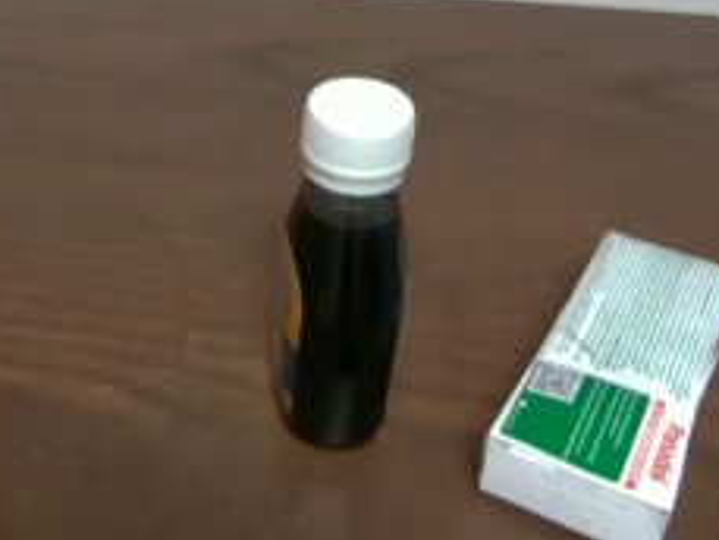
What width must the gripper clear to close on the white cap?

2.8 centimeters, roughly.

